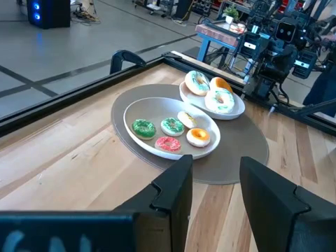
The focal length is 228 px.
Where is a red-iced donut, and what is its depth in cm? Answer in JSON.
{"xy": [169, 144], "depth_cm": 41.7}
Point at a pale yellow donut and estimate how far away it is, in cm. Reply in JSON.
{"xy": [186, 119], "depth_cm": 49.0}
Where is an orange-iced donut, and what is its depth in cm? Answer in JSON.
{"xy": [197, 136], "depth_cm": 46.8}
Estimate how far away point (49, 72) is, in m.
2.256
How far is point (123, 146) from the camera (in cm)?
41.6
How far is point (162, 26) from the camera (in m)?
5.013
